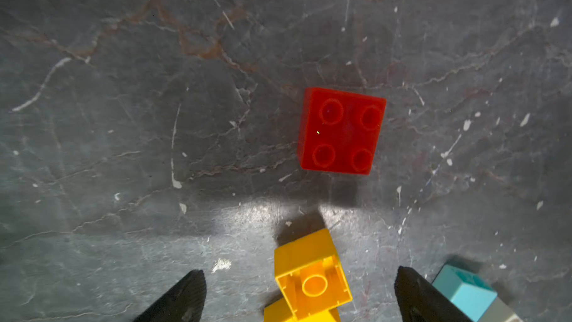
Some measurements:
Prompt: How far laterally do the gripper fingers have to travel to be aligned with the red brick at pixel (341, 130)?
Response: 16 millimeters to the right or so.

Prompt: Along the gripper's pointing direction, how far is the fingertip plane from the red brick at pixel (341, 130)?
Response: Estimated 18 millimeters.

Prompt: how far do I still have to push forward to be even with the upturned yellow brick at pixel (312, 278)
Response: 10 millimeters along the approach axis.

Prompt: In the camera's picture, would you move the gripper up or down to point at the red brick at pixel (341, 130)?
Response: Up.

